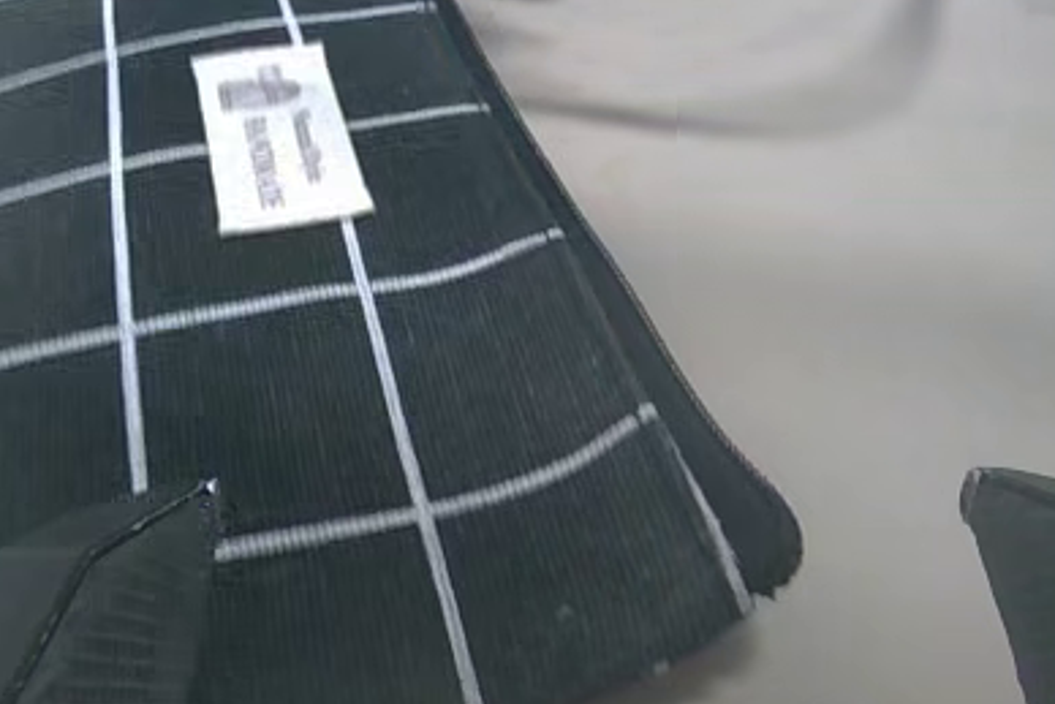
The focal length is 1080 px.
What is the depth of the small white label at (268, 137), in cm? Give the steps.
True size ≈ 2.3 cm
Opposite edges: (209, 148), (343, 125)
Size in the image = √((343 − 209)² + (148 − 125)²) = 136 px
Depth = focal length × true size / size in the image = 1080 × 2.3 / 136 = 18.3 cm
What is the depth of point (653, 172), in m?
0.21
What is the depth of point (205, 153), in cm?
18.1
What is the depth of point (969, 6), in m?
0.24
